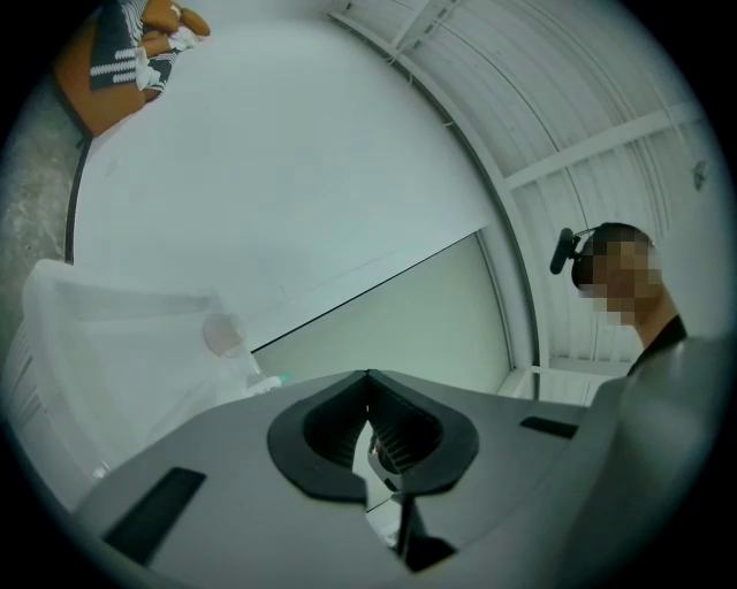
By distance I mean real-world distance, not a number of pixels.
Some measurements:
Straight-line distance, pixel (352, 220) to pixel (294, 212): 23 centimeters.
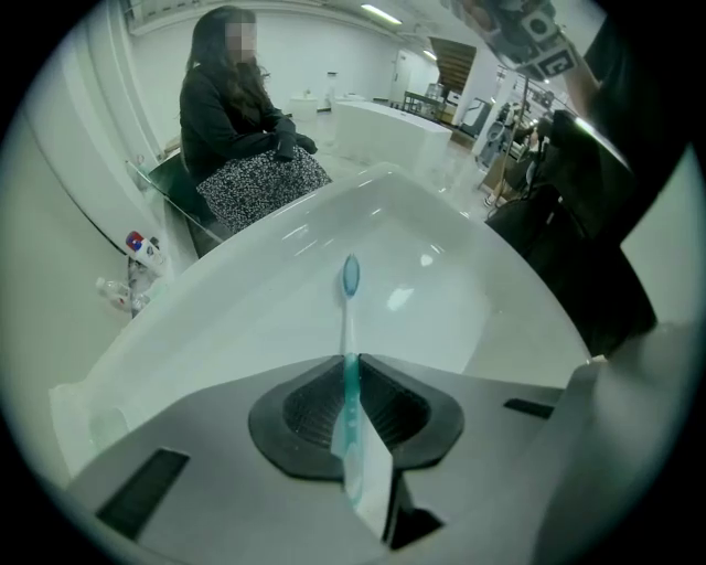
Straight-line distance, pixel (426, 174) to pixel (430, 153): 28 centimeters.
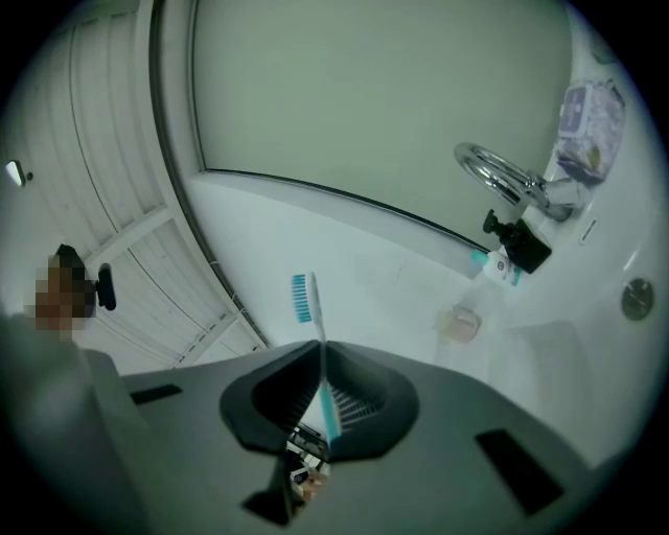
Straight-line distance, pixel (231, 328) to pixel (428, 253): 302 centimeters.
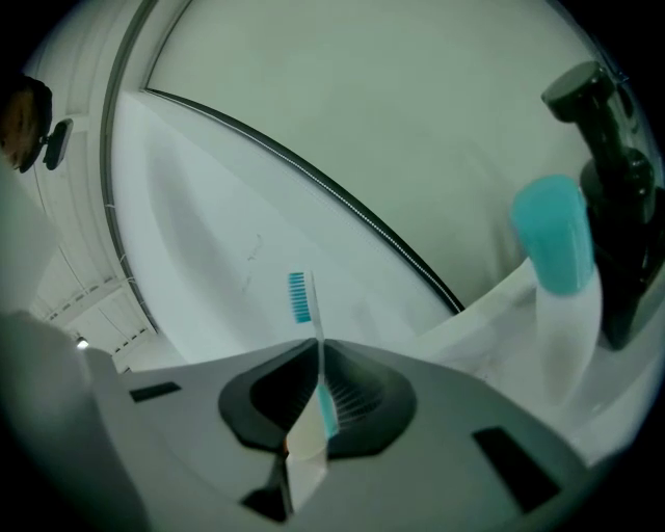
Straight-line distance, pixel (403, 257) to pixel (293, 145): 31 centimeters.
